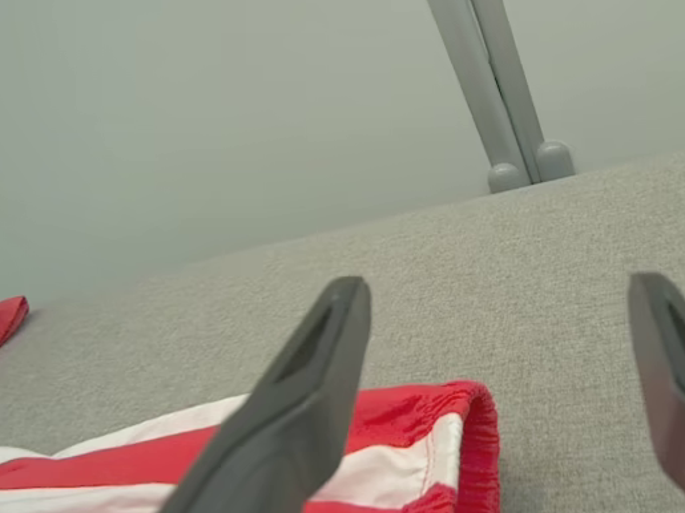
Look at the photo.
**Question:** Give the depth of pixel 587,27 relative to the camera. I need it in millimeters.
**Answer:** roughly 611 mm

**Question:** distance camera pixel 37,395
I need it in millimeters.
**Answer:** roughly 434 mm

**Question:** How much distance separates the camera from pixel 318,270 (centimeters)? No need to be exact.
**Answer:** roughly 42 cm

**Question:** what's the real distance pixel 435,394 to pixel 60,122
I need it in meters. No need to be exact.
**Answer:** roughly 0.76 m

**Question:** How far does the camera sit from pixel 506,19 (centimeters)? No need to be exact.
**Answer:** roughly 63 cm

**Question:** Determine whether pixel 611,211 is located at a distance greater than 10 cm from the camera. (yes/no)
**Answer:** yes

